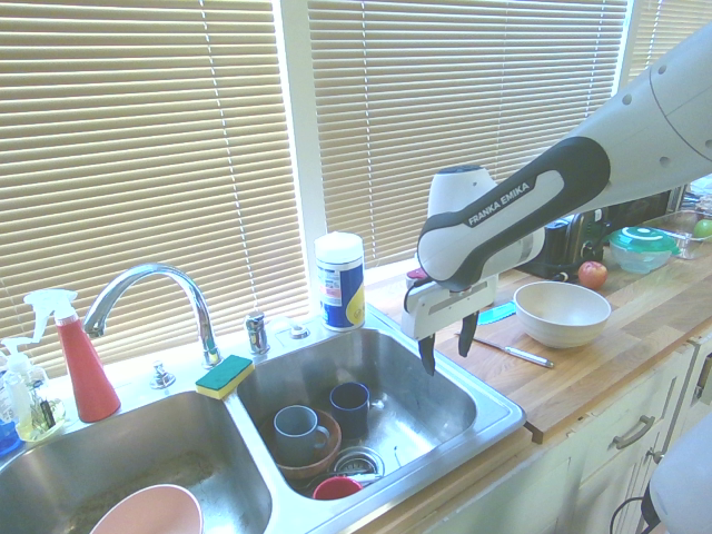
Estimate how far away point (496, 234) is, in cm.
47.4
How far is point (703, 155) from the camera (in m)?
0.361
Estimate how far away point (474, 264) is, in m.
0.508
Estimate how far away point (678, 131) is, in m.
0.358
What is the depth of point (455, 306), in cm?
71.5
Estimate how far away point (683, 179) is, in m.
0.390
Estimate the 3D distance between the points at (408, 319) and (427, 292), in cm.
5.1
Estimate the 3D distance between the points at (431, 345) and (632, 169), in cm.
41.6
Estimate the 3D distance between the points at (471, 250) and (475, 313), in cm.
29.2
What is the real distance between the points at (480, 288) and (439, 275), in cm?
23.0
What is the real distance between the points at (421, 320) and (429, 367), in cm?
11.6
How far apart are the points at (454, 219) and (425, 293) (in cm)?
18.2
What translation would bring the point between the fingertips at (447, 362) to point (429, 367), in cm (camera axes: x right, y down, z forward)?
-3.8, 0.1, -3.8
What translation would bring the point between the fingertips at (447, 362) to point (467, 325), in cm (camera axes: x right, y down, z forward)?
3.3, -6.7, -1.2
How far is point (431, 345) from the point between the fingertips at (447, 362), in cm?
8.5
